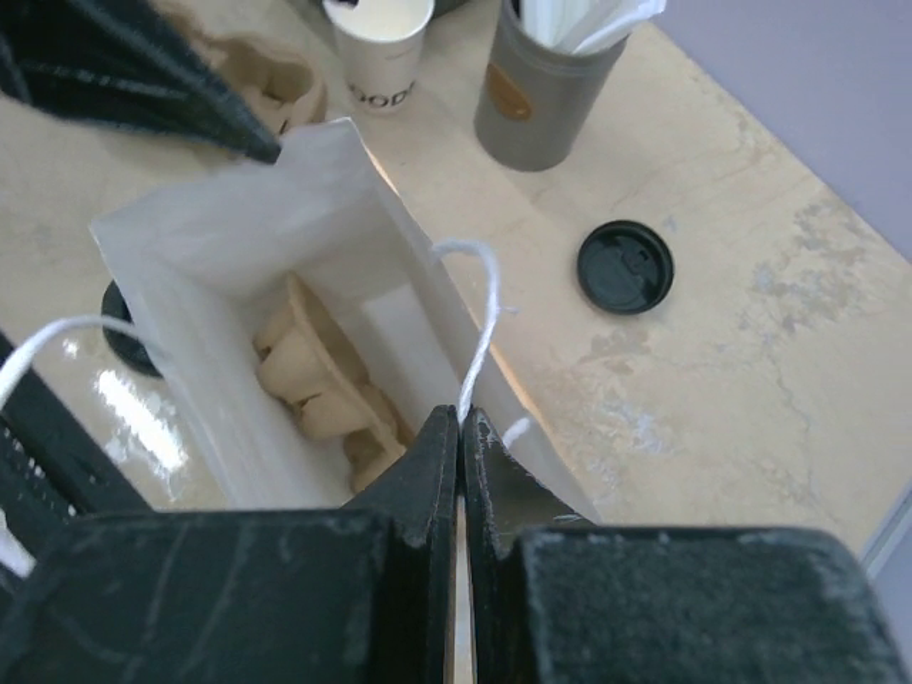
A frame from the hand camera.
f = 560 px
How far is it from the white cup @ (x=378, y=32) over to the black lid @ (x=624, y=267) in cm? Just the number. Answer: 30
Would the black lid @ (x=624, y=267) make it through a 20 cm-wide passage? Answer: Yes
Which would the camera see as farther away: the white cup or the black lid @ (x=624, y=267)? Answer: black lid
